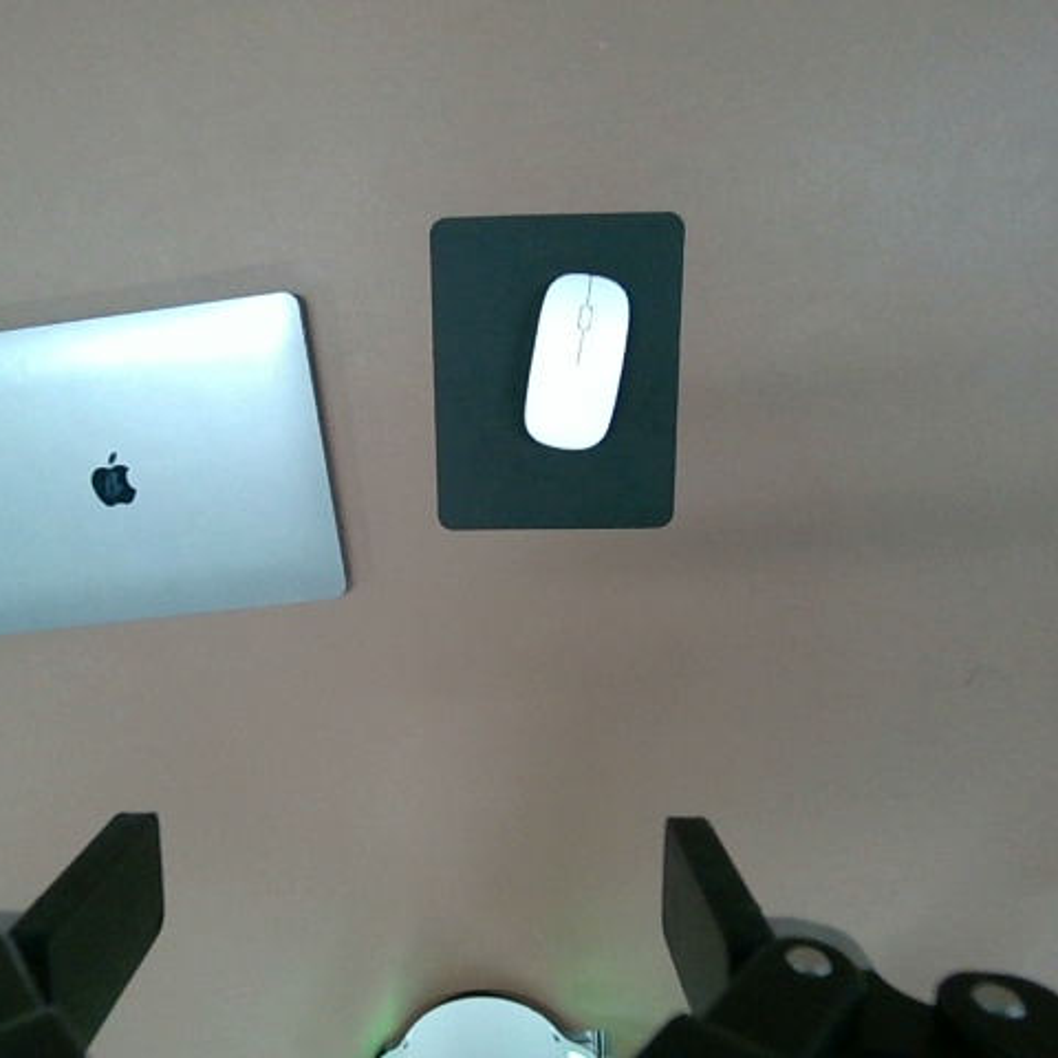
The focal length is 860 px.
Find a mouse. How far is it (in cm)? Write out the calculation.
Pixel: (583, 325)
Edge pixels: (563, 447), (592, 273)
Size in the image = √((592 − 563)² + (447 − 273)²) = 176 px
Physical size ≈ 11.2 cm
Distance = focal length × physical size / size in the image = 860 × 11.2 / 176 = 54.7 cm
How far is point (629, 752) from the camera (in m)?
0.648
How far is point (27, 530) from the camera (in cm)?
60.8
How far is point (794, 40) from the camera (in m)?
0.521
